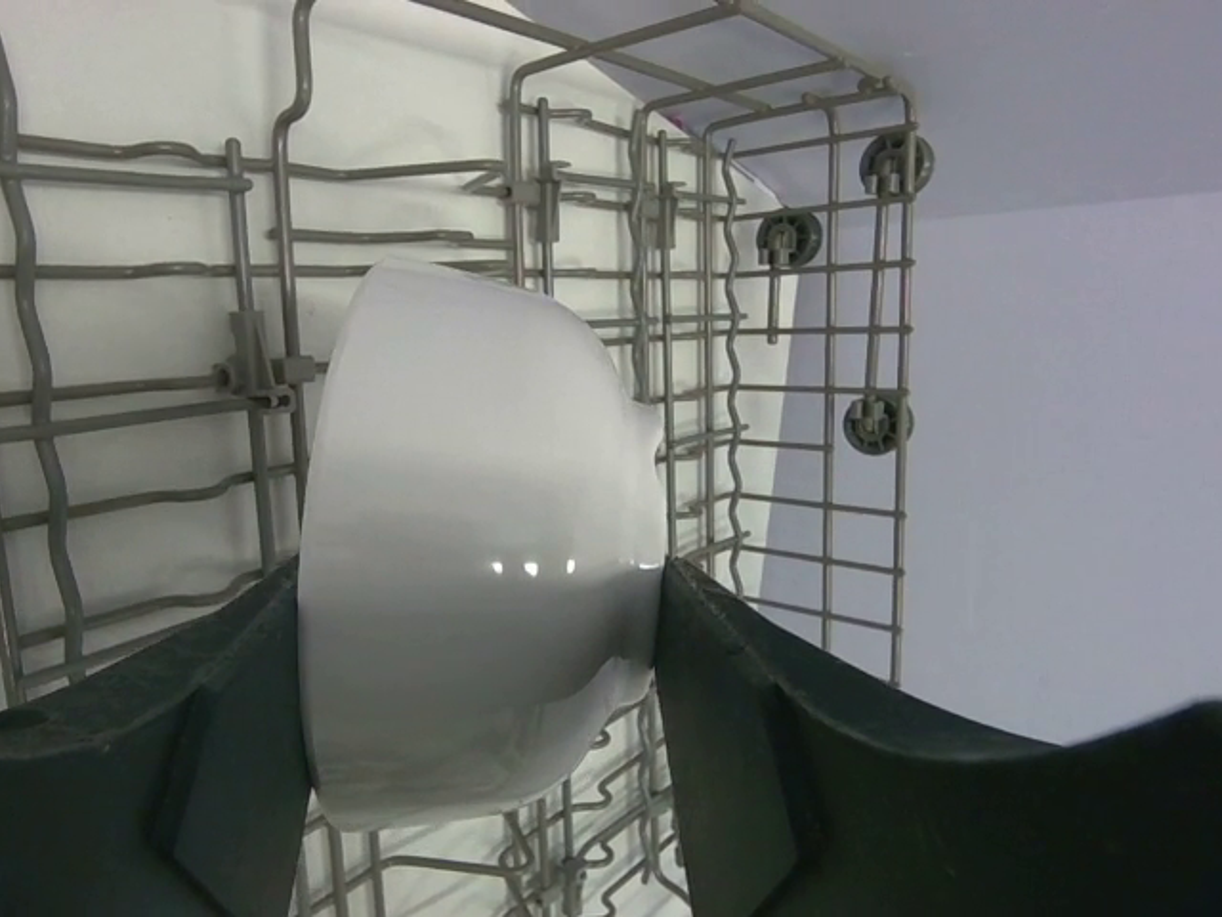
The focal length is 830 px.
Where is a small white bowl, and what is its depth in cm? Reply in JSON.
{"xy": [466, 516], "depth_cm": 11.4}
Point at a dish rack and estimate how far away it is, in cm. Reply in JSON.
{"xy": [260, 363], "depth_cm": 23.4}
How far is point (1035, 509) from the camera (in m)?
0.459
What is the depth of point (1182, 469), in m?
0.418
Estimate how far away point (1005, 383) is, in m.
0.473
